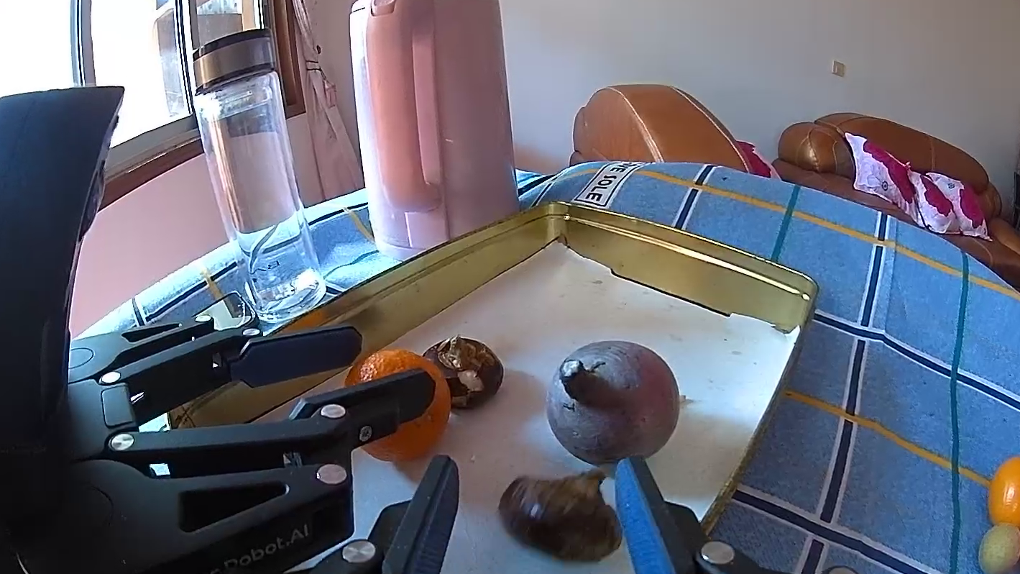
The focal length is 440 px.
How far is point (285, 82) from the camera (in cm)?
156.8
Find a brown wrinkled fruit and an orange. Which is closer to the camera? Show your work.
Brown wrinkled fruit: pixel (471, 366), depth ≈ 20.4 cm
Orange: pixel (419, 434), depth ≈ 16.9 cm
Compare the depths: 16.9 < 20.4
Answer: orange
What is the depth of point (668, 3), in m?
1.694
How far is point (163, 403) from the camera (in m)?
0.113
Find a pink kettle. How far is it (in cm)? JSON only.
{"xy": [435, 129], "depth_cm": 28.3}
